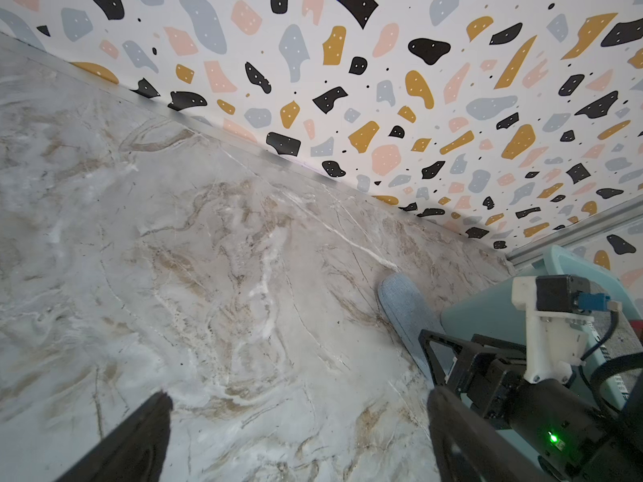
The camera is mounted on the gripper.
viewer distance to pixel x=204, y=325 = 10.2 inches
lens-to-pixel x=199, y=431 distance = 8.7 inches
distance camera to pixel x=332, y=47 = 13.3 inches
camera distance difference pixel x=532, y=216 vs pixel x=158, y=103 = 10.5 inches
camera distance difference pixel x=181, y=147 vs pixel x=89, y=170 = 2.9 inches
